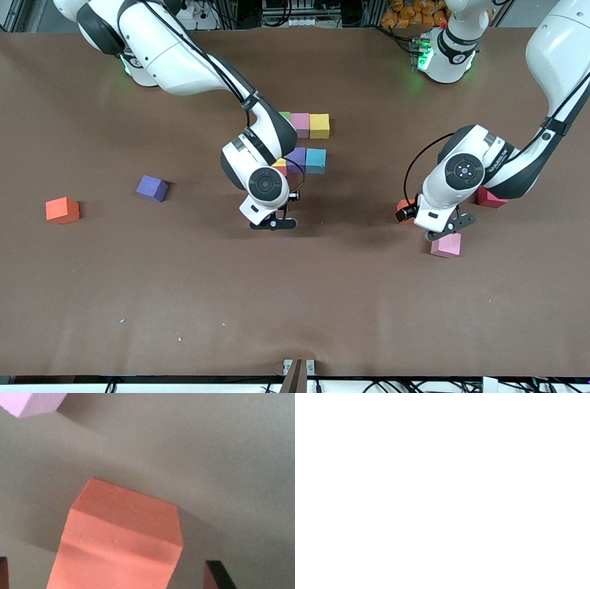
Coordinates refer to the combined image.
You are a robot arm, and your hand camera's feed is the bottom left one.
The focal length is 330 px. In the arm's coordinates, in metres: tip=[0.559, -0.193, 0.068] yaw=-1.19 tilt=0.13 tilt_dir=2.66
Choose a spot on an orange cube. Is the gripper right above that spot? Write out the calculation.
Orange cube: at (117, 555)
Where the gripper would land: (110, 564)
Gap right in the picture ~ 0.004 m
Gap up in the picture ~ 0.005 m
Picture right, in the arm's axes = (cos(yaw), sin(yaw)) = (cos(-1.19), sin(-1.19)) = (0.372, -0.928)
Picture up, in the arm's axes = (-sin(yaw), cos(yaw)) = (0.928, 0.372)
Move = gap right * picture right + gap up * picture up = 0.004 * (0.372, -0.928) + 0.005 * (0.928, 0.372) = (0.006, -0.002) m
New position = tip + move = (0.559, -0.193) + (0.006, -0.002) = (0.565, -0.195) m
Length of the move = sqrt(0.006**2 + (-0.002)**2) = 0.006 m
Lined up (within 0.02 m)? 0.006 < 0.02, so yes
